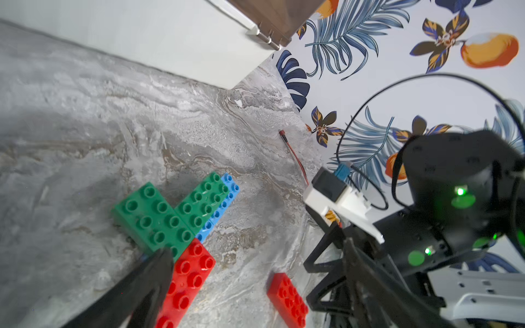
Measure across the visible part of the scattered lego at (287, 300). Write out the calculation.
Actual size ~ 3.7 cm
Edge pixels: (276, 308), (298, 294)
Apparent size = sqrt((298 - 276)**2 + (308 - 294)**2) = 26 px
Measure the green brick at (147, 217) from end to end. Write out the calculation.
Actual size ~ 6.1 cm
Edge pixels: (128, 196), (180, 254)
Apparent size = sqrt((180 - 128)**2 + (254 - 196)**2) = 78 px
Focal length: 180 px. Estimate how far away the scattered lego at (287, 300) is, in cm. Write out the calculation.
Distance = focal length * actual size / apparent size = 180 * 3.7 / 26 = 25.6 cm
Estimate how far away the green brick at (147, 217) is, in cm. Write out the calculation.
Distance = focal length * actual size / apparent size = 180 * 6.1 / 78 = 14.1 cm
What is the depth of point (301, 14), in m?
0.241
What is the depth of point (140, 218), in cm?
14.4
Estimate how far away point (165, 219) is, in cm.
15.9
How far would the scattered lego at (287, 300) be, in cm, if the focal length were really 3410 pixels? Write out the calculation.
Distance = focal length * actual size / apparent size = 3410 * 3.7 / 26 = 485.3 cm
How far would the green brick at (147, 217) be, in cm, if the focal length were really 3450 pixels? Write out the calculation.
Distance = focal length * actual size / apparent size = 3450 * 6.1 / 78 = 269.8 cm
